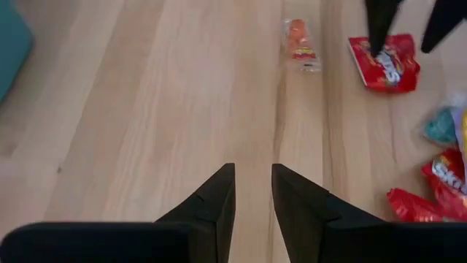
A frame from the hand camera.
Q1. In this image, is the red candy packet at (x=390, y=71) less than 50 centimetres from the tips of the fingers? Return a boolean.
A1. True

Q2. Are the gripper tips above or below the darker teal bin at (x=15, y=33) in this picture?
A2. In the picture, the gripper tips are below the darker teal bin at (x=15, y=33).

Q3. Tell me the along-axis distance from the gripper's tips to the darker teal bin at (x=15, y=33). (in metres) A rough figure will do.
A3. Approx. 0.14 metres.

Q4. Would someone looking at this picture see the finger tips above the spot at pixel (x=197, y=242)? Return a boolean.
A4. True.

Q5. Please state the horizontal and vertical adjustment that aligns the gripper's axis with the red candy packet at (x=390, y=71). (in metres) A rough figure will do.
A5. Move 0.15 metres right and 0.03 metres up.

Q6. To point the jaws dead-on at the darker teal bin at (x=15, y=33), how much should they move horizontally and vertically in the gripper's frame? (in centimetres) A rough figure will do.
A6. Go 22 centimetres left and 7 centimetres up.

